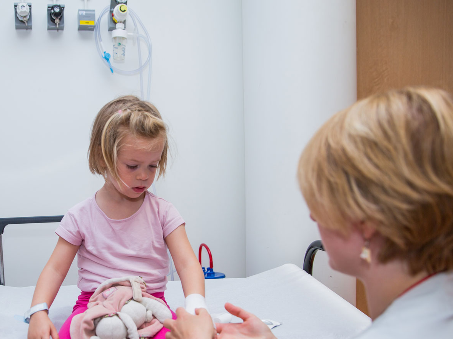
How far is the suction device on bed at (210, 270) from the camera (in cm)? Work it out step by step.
Endpoints: (201, 243), (221, 278)
Real span ≈ 21.2 cm
Span in pixels = sqrt((221 - 201)^2 + (278 - 243)^2) = 40 px
Focal length ≈ 450 px
Distance = focal length * real span / span in pixels = 450 * 21.2 / 40 = 238.5 cm
